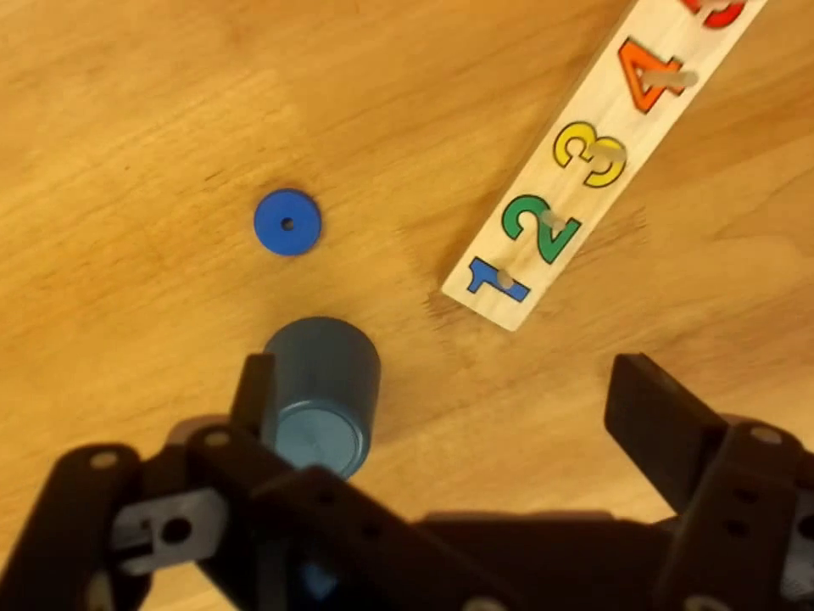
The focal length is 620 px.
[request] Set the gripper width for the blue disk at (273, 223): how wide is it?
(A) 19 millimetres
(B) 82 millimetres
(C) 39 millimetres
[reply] C
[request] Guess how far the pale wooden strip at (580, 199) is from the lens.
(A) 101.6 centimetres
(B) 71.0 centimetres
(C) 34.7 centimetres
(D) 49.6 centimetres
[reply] C
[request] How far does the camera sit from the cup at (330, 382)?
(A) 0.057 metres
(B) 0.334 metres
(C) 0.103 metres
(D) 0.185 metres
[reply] B
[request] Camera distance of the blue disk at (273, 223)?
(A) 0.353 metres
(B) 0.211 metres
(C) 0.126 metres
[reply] A
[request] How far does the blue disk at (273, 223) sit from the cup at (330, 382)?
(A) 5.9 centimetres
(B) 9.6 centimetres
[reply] B
